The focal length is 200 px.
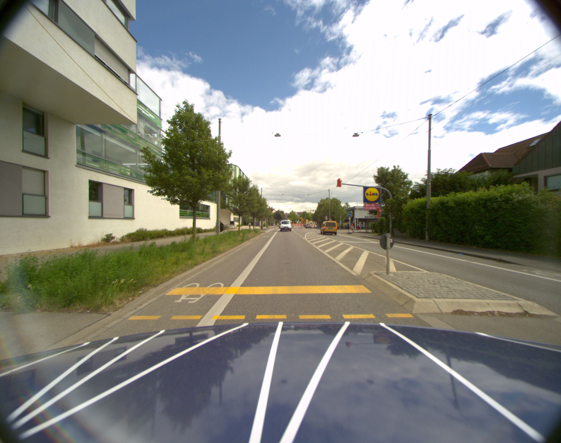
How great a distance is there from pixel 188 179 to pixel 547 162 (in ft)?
89.6

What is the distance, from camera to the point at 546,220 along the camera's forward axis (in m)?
8.60

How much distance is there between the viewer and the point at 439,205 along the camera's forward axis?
1396 cm

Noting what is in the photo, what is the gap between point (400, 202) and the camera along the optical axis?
20.0m

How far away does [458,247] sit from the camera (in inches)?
471

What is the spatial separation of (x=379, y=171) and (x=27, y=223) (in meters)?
35.7

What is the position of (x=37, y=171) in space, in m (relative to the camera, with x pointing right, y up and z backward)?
(-11.43, 2.44, -9.24)

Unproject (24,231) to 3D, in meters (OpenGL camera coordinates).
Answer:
(-11.50, -0.37, -8.81)

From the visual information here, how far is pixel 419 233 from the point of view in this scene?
16640mm

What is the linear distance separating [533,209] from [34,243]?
2326 cm

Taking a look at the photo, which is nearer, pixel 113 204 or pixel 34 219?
pixel 34 219

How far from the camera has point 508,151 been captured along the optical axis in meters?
22.7

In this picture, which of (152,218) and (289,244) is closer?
(289,244)

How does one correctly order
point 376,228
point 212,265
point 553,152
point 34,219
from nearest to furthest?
point 212,265
point 34,219
point 553,152
point 376,228

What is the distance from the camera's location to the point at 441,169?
62.1 ft

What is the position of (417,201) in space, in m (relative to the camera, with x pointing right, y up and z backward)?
(11.40, 1.83, -16.49)

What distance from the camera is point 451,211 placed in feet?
43.3

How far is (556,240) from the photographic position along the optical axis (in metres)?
8.40

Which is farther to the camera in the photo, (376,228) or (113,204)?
(376,228)

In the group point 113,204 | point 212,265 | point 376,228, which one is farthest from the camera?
point 376,228

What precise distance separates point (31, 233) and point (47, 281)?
7438 mm

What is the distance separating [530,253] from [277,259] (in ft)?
39.7

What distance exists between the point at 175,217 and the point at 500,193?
25250mm
